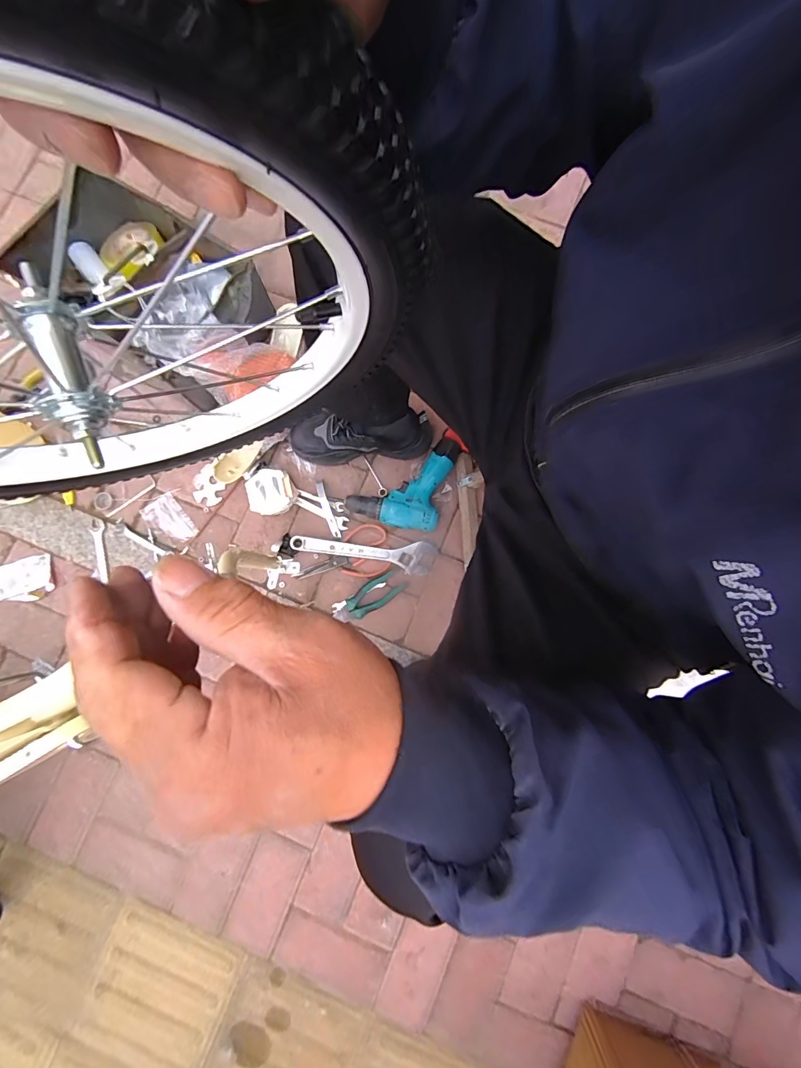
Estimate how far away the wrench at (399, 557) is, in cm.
85.3
